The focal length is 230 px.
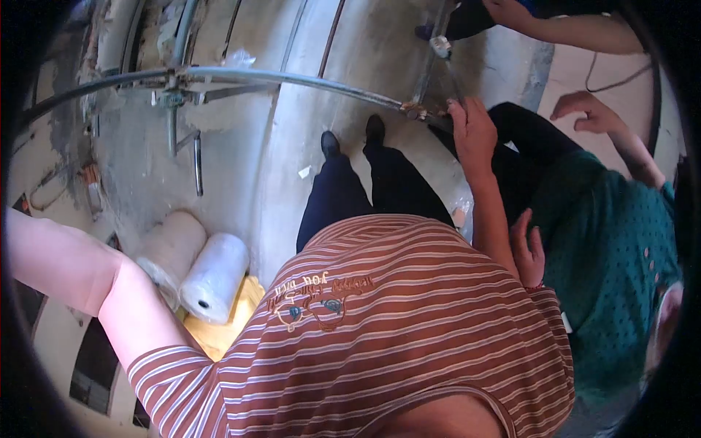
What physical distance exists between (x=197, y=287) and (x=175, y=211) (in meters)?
0.825

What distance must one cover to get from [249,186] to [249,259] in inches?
28.71

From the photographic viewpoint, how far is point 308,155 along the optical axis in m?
1.374

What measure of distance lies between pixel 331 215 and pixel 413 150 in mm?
751

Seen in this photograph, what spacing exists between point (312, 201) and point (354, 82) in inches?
31.64

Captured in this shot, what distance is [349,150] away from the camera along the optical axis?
1.150 meters

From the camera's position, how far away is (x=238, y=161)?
148.0 cm

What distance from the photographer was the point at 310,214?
0.581 metres

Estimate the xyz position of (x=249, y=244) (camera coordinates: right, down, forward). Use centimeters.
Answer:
(-91.0, 27.3, 187.3)

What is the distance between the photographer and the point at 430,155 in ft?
3.759

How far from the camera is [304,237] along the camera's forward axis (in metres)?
0.538

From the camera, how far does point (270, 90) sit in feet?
3.845

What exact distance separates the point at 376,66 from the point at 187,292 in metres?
1.952

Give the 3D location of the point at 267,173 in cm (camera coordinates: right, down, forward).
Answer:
(-57.2, -28.2, 147.0)

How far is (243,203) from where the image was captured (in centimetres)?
167.7

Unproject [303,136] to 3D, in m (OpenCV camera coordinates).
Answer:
(-0.280, -0.477, 1.292)

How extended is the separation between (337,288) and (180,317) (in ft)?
6.357

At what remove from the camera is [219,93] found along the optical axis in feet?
3.709
